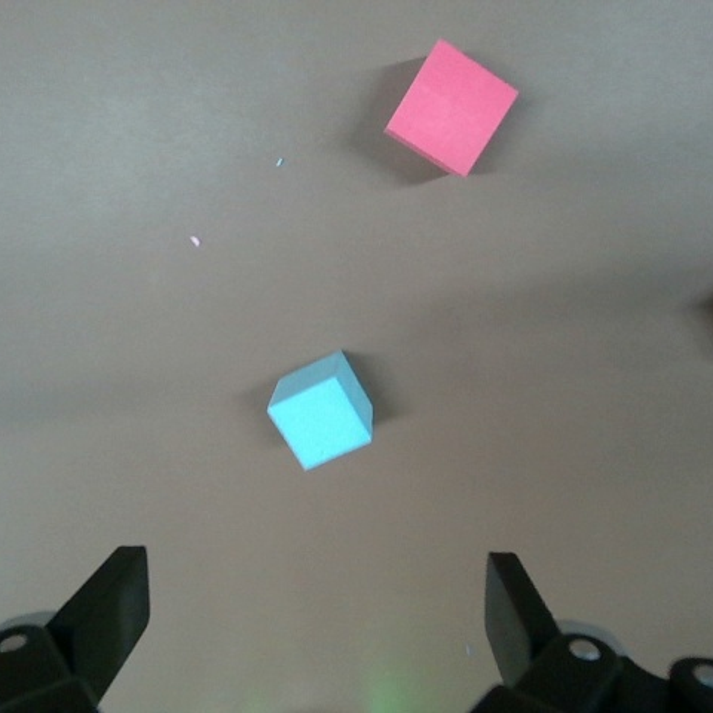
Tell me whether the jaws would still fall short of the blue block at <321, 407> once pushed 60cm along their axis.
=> Nope
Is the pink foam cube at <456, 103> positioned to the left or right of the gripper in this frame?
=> My answer: right.
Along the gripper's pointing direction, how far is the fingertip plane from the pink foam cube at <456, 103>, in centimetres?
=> Still 21.7cm.
